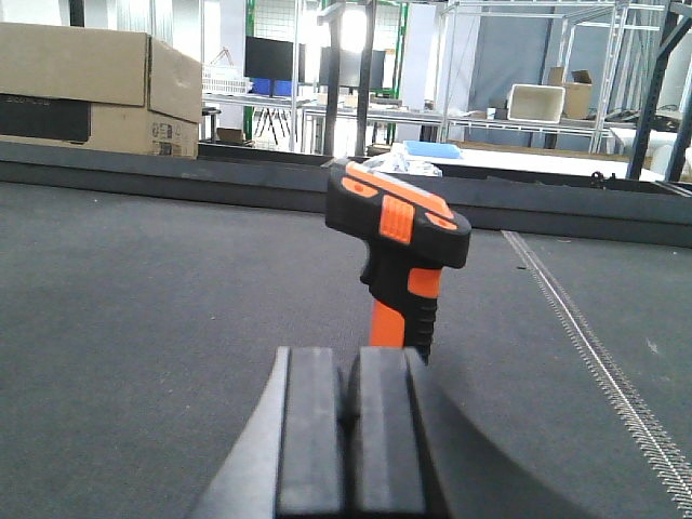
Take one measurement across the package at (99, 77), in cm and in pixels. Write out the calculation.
Physical span ≈ 21.6 cm
Edge pixels: (93, 148), (103, 31)
Apparent span = √((103 − 93)² + (148 − 31)²) = 117 px
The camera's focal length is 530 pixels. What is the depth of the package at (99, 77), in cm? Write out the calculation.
Distance from the camera = focal length × physical span ÷ apparent span = 530 × 21.6 ÷ 117 = 97.8 cm
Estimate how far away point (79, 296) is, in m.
0.58
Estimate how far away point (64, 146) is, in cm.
103.6
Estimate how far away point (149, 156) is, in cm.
100.3
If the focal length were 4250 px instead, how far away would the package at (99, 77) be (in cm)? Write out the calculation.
Distance from the camera = focal length × physical span ÷ apparent span = 4250 × 21.6 ÷ 117 = 784.6 cm
